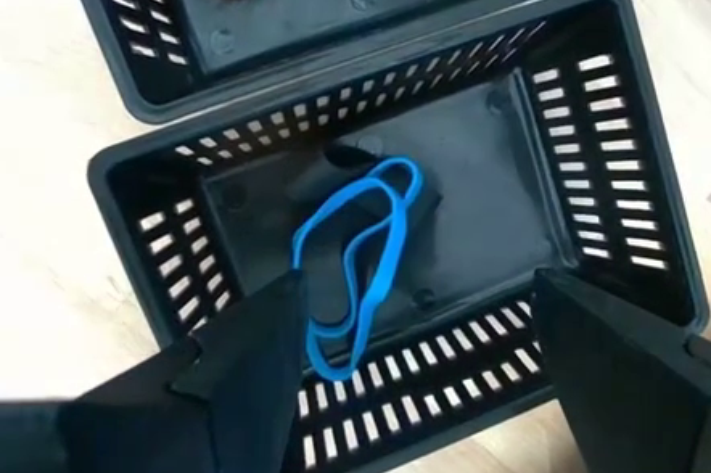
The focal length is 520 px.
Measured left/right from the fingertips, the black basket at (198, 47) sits 3 inches to the left.
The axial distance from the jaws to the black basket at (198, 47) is 4 inches.
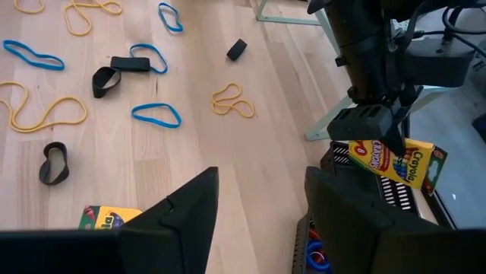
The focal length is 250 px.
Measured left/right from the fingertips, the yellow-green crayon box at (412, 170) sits 8 inches to the right.
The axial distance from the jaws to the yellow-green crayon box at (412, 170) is 7 inches.
